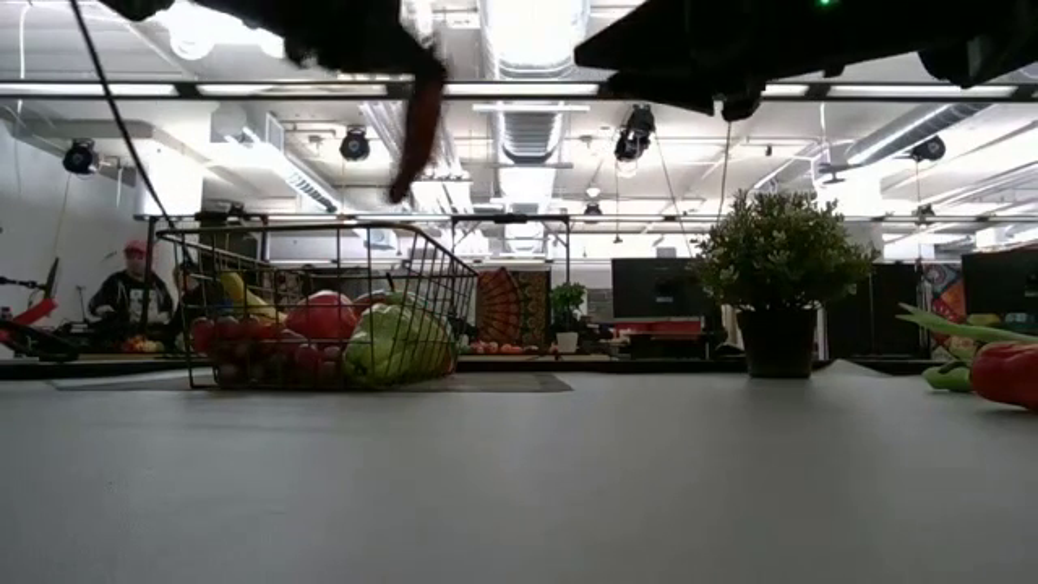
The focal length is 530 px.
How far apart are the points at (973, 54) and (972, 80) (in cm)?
5.5
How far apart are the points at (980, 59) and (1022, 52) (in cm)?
5.0
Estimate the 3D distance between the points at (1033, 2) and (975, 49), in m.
0.040
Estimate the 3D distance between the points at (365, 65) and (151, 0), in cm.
14.8
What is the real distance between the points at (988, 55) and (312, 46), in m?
0.395
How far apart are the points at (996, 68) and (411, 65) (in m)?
0.373
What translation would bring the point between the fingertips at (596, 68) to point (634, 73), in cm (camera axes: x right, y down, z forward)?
3.1, -0.5, 2.1
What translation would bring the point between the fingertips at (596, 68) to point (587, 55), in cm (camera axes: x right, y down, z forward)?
-1.0, 0.7, -3.7
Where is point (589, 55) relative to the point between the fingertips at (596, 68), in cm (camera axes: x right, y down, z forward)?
-0.9, 0.8, -3.7
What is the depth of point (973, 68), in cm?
27.5
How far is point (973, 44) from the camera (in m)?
0.272
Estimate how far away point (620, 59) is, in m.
0.309
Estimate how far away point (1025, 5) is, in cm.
25.1
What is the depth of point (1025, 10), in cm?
25.1
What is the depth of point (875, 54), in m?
0.290
